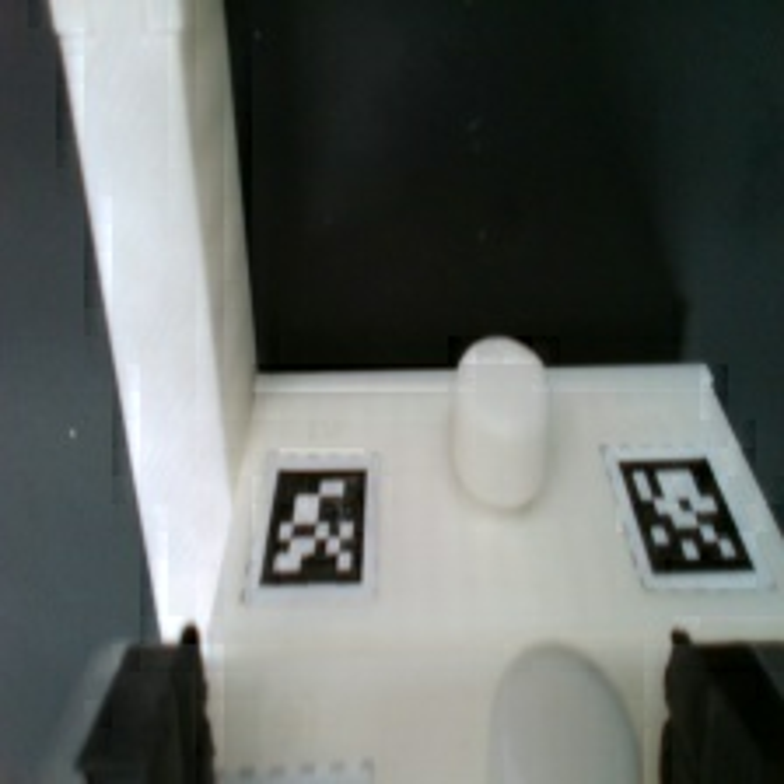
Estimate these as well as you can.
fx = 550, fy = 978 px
For a two-finger grasp, how wide is the rounded knob? Reply in plain English. Answer: The physical width of the rounded knob comes out to 0.020 meters.
How far are the tall white panel at (159, 246) and the rounded knob at (502, 421) from each other? Reply in plain English. Answer: The vector from the tall white panel to the rounded knob has a length of 0.068 meters.
Report the depth value at the rounded knob. Reply in plain English. Answer: Along the camera's viewing axis, the rounded knob is 0.112 meters out.
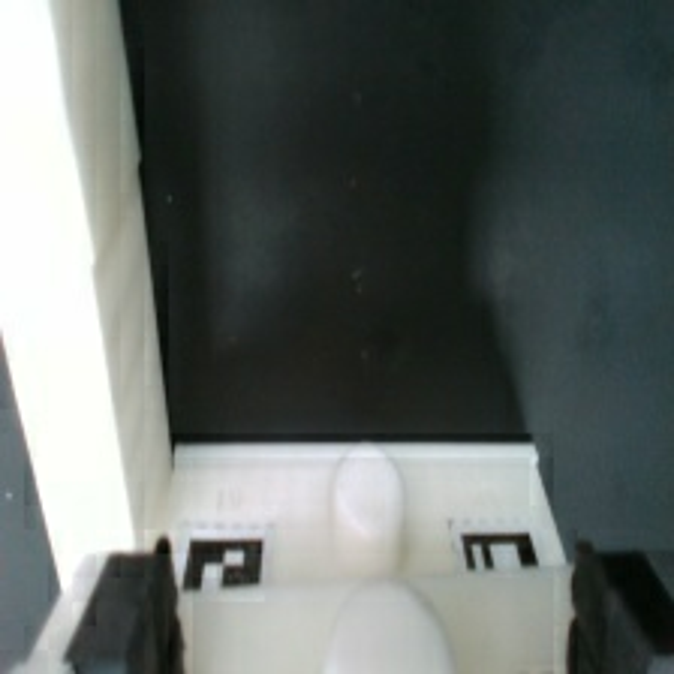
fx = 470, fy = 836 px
How far are the small white tray at (332, 573) and the rounded knob at (368, 497) from each other? Reply in plain English. Answer: The vector from the small white tray to the rounded knob has a length of 0.013 meters.
Report the depth value at the rounded knob. Reply in plain English. Answer: Along the camera's viewing axis, the rounded knob is 0.110 meters out.
